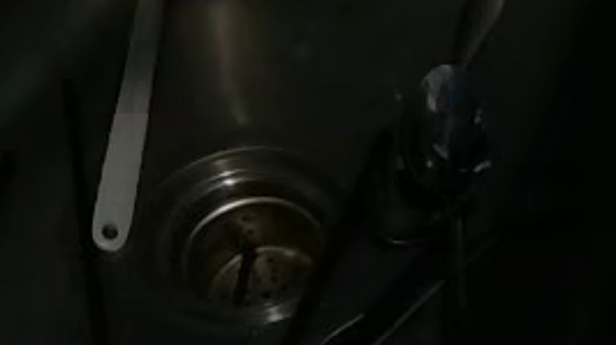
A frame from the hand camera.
Checking: how far is the drain @ 248,211 from my camera right now?

Roughly 17.4in from the viewpoint.

How wide should I open the fingers to get around the drain @ 248,211?

It's about 2.9in across.

